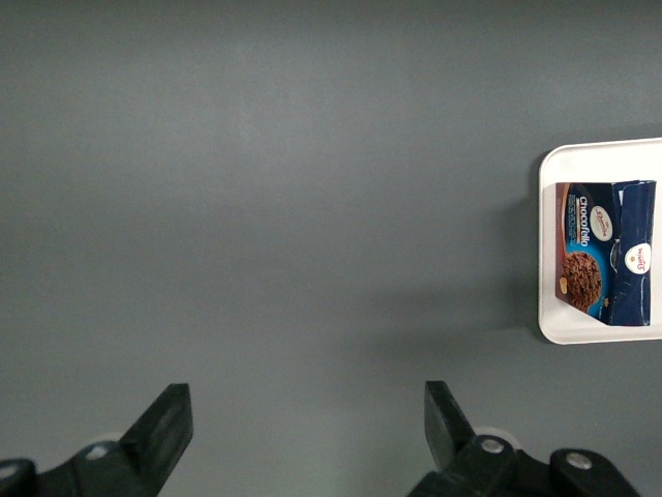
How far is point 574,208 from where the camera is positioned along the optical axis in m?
0.371

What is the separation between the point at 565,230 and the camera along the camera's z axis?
0.393 metres

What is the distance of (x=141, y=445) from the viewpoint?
0.113 metres

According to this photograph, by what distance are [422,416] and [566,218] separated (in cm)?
26.1

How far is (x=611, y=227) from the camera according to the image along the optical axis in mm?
315

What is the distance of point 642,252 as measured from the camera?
0.984ft

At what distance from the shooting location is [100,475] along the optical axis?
0.303ft

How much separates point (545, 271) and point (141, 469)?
0.425 m

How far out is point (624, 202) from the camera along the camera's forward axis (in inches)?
11.80

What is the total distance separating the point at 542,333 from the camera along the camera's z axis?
0.446m

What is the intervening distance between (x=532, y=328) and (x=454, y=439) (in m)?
0.384

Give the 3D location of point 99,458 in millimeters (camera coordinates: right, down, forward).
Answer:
(-60, 52, 101)

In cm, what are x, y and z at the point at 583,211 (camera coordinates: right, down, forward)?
(22.2, -3.7, 35.5)

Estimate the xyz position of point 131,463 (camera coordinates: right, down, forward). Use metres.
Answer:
(-0.053, 0.055, 0.105)

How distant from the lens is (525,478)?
98mm
